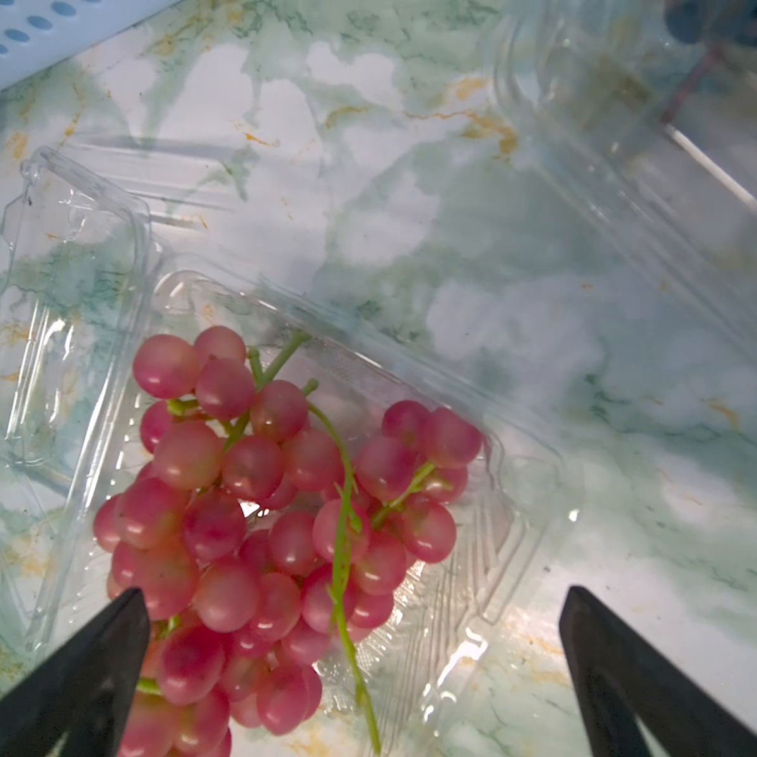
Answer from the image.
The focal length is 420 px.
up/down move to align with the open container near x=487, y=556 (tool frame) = Down: 4 centimeters.
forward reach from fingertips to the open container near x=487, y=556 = 5 centimeters.
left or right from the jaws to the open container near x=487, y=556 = Right.
